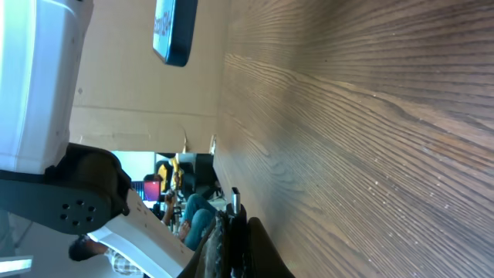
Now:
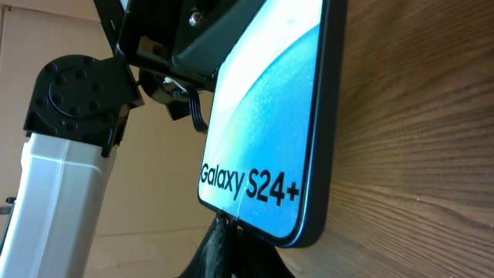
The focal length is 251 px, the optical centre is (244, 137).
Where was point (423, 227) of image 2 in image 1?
[370, 120]
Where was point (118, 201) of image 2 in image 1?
[110, 77]
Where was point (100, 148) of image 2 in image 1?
moved
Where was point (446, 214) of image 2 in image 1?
[391, 109]
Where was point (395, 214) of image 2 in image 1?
[353, 108]
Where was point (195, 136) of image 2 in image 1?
hidden
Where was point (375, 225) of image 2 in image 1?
[334, 118]
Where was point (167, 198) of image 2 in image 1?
[159, 81]
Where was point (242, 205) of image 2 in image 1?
moved
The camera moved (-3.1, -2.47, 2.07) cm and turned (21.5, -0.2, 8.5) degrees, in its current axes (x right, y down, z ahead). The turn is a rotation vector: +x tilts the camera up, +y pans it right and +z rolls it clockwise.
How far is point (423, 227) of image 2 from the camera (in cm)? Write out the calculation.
Match in image 1: (370, 120)
Lens distortion: small
Corrected for the turn = (370, 120) rotated by (-21.5, 0.2, -8.5) degrees = (378, 197)
Parallax in x = 378 - 423 = -45 px
Pixels from centre = 378 - 244 = 134 px
Depth = (focal length × move right - pixels from centre × move ahead) / parallax = (251 × (-3.1) - 134 × 2.07) / (-45) = (-778.1 - 277.38) / (-45) = -1055.48 / (-45) = 23.5 cm
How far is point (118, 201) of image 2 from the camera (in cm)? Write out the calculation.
Match in image 1: (110, 77)
Lens distortion: small
Corrected for the turn = (110, 77) rotated by (-21.5, 0.2, -8.5) degrees = (111, 193)
Parallax in y = 193 - 201 = -8 px, too small to triangulate
Depth by eye ≈ 76.4 cm
